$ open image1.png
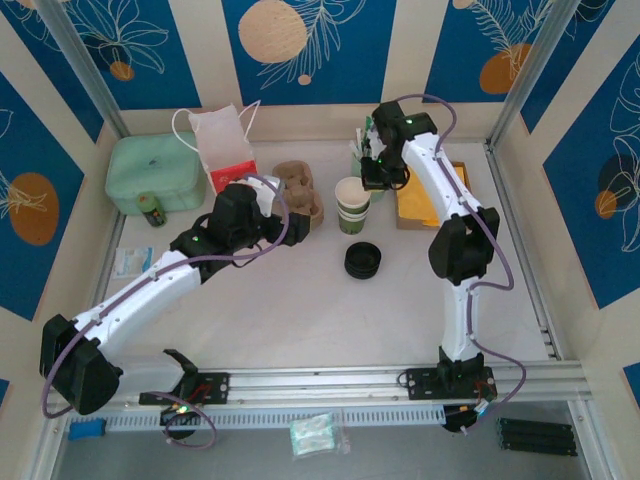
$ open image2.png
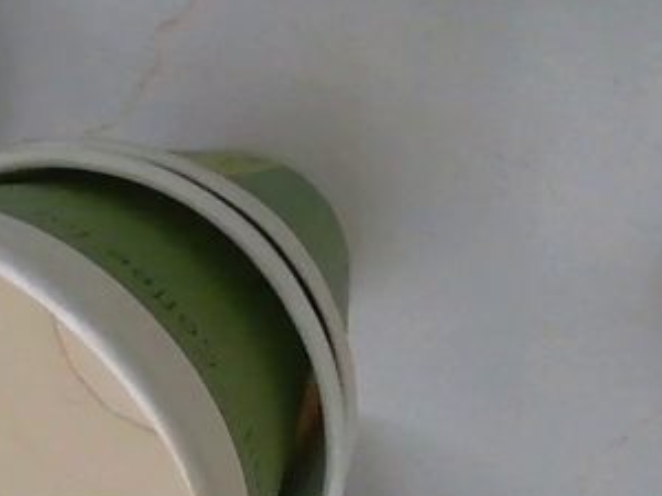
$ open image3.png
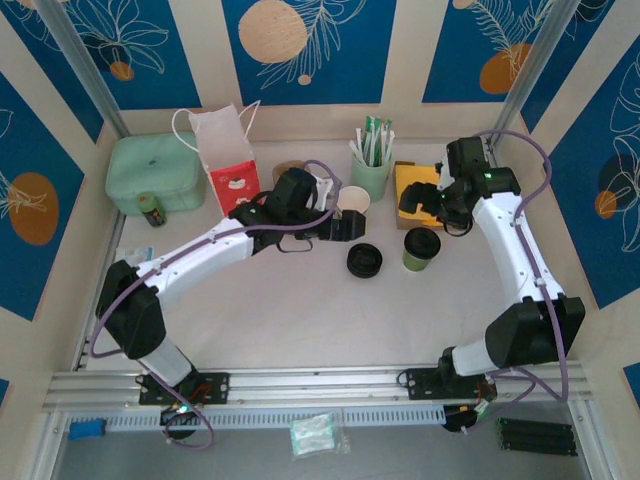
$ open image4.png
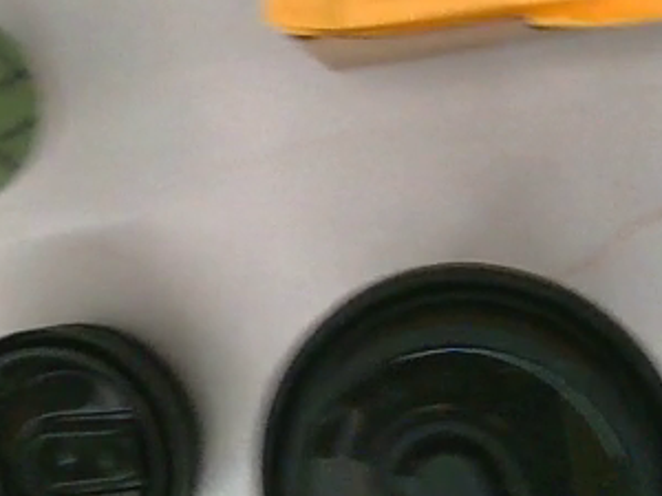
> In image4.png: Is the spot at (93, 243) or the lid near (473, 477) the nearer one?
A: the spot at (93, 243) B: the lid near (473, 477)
B
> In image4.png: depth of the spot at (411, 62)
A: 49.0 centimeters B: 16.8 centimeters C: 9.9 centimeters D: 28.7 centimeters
D
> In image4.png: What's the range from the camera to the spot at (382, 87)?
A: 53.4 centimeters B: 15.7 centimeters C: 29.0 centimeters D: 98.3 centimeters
C
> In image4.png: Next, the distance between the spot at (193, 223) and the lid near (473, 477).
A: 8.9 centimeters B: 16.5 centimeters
B
